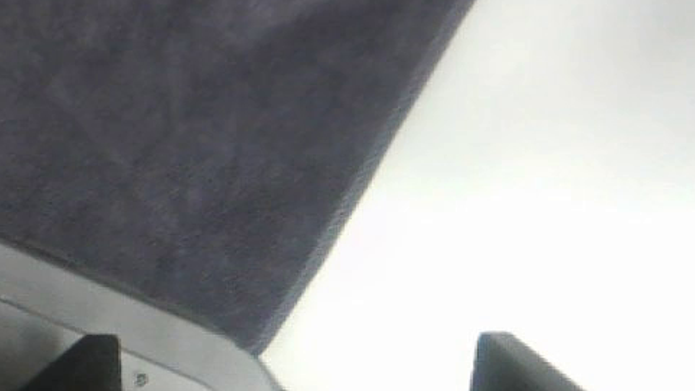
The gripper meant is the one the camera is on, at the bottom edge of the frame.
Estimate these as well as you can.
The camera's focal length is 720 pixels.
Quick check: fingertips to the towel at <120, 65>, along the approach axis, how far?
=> about 15.1 cm
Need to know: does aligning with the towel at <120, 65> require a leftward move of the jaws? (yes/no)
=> yes
